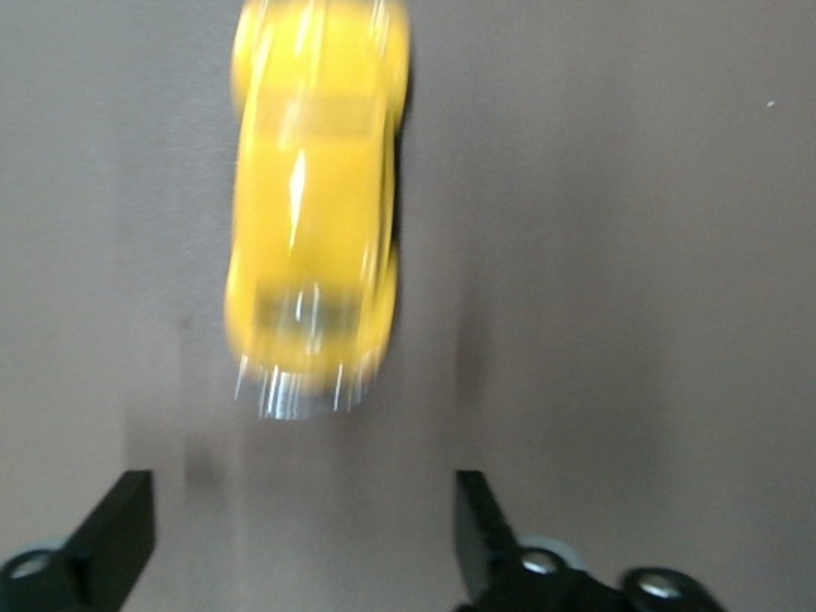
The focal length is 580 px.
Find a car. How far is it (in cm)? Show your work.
Position in the image: (314, 188)
Edges: (233, 199), (395, 204)
Size in pixels = sqrt((395 - 233)**2 + (204 - 199)**2) = 162 px
Real size ~ 4.2 cm
Depth = focal length * real size / size in pixels = 580 * 4.2 / 162 = 15.0 cm
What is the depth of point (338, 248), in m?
0.144
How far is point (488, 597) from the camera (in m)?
0.096
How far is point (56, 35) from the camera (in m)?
0.176
